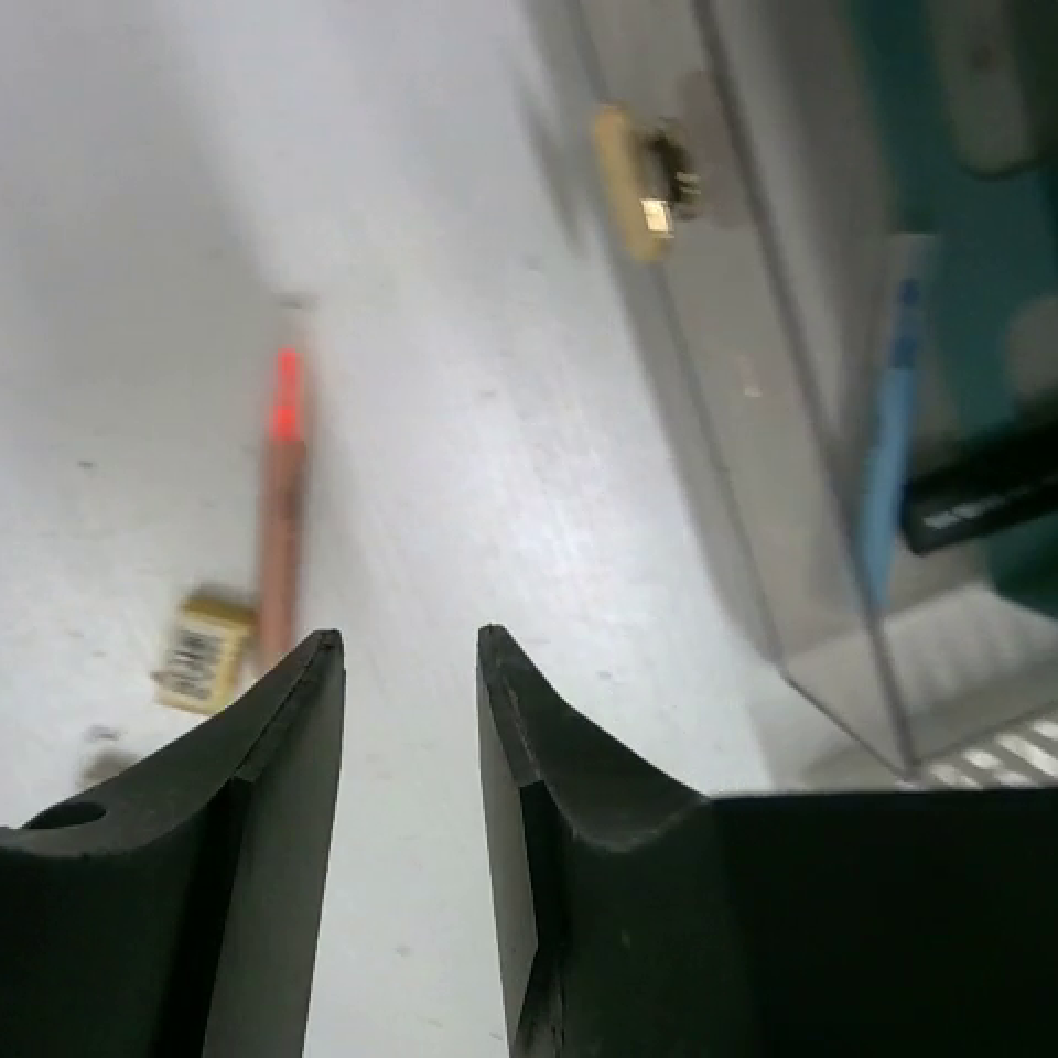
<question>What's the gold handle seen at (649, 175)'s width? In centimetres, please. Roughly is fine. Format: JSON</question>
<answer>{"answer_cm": 2}</answer>
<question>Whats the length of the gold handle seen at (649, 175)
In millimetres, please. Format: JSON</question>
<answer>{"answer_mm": 32}</answer>
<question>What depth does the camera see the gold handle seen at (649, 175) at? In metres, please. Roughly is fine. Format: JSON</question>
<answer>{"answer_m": 0.21}</answer>
